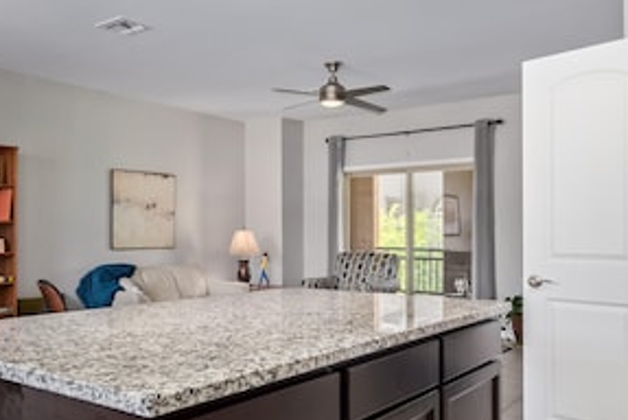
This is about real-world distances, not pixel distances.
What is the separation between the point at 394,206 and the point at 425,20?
3.93m

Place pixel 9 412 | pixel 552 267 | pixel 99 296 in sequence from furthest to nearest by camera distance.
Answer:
pixel 99 296, pixel 552 267, pixel 9 412

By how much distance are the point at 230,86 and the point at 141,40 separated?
176 cm

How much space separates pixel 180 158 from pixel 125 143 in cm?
89

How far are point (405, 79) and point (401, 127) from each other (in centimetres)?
170

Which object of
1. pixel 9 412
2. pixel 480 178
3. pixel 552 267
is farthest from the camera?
pixel 480 178

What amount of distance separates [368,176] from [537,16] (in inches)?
157

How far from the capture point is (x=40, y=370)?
1.18 meters

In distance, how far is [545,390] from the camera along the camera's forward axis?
3.53 m

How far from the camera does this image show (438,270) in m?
8.32

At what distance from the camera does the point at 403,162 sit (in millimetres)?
8271

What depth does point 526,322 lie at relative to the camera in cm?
362

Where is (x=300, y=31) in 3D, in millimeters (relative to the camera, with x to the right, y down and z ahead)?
(-125, -1284, 4903)

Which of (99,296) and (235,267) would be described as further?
(235,267)

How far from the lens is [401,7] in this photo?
454 cm

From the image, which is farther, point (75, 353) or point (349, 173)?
point (349, 173)

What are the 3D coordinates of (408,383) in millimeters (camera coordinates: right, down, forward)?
(243, 483, 1941)

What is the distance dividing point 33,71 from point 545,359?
14.9ft

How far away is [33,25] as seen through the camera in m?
4.31

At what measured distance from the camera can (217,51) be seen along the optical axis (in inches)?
208

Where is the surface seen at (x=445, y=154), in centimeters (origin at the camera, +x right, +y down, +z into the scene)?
(139, -62, 801)

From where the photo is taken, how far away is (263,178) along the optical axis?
863 cm

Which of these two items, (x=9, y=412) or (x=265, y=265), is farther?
(x=265, y=265)
